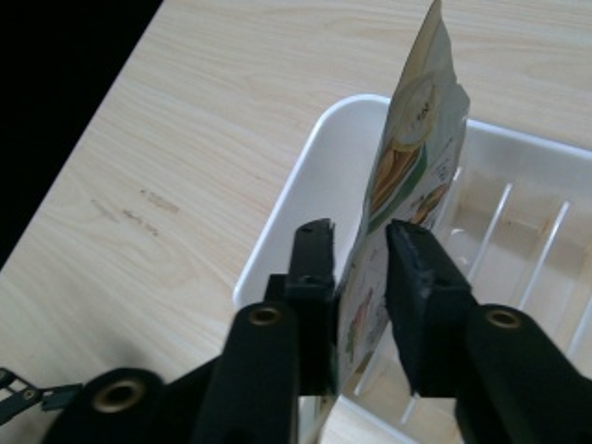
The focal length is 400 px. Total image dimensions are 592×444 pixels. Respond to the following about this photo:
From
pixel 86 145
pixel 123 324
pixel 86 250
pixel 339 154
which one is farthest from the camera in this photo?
pixel 86 145

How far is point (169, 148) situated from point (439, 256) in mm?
329

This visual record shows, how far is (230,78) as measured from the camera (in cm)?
36.0

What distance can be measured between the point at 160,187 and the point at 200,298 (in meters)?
0.11

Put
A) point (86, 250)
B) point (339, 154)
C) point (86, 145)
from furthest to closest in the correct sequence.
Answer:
point (86, 145) > point (86, 250) > point (339, 154)

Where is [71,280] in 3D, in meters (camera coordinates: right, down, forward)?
(-0.204, 0.053, 0.377)

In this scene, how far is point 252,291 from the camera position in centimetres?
20.6

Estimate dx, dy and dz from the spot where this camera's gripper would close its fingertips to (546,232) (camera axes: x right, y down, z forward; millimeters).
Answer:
(125, -1, 105)

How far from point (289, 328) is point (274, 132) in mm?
274

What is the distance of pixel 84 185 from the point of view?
402 mm

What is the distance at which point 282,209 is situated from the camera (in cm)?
20.1

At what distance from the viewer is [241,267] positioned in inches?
12.05

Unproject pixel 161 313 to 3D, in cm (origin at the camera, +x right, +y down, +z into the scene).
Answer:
(-10.6, 7.3, 32.6)

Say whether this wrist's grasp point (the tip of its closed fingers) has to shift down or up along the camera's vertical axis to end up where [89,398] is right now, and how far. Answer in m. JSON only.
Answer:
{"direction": "down", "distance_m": 0.017}

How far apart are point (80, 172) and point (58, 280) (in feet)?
0.35

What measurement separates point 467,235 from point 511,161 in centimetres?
7.3

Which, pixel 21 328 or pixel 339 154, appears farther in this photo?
pixel 21 328

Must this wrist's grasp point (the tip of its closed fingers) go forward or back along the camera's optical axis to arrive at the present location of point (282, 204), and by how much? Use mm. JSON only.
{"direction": "forward", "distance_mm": 88}

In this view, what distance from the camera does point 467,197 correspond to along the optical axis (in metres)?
0.24

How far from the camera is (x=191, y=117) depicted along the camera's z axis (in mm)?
368

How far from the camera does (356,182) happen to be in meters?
0.25

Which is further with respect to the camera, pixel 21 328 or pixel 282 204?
pixel 21 328

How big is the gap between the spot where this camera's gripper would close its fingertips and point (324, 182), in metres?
0.11

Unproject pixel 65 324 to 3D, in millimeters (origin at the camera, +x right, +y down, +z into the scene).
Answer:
(-203, 91, 366)

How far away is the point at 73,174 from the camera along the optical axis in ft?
1.35

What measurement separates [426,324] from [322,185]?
156 mm
